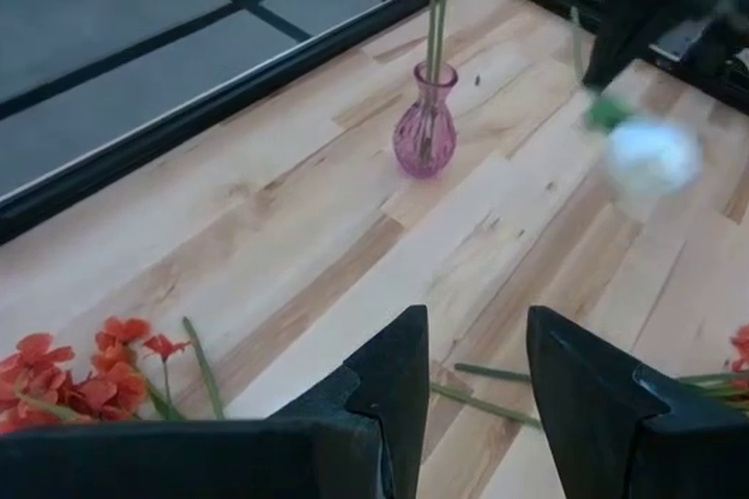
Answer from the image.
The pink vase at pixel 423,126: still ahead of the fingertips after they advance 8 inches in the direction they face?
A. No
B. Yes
B
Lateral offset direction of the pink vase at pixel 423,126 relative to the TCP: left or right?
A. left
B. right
A
